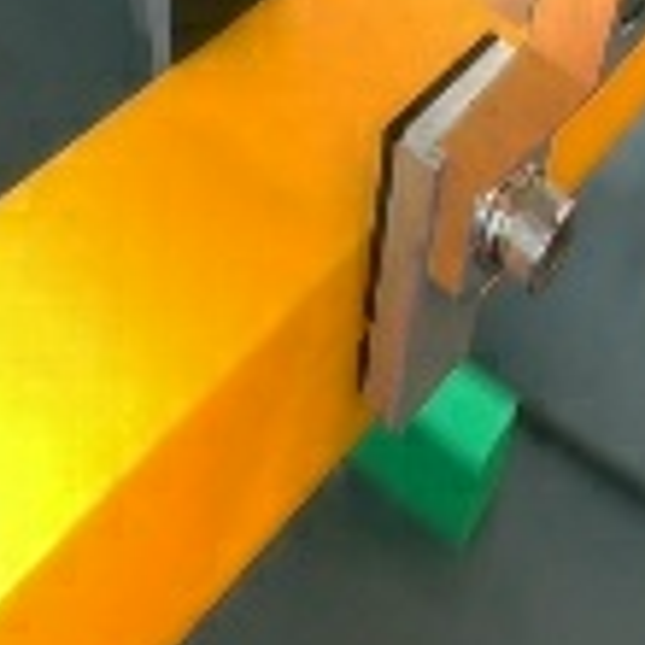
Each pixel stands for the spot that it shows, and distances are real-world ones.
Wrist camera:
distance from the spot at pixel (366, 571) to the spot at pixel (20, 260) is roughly 11 inches
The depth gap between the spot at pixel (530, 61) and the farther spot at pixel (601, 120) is 3 inches.
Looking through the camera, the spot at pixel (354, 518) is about 16 inches away.
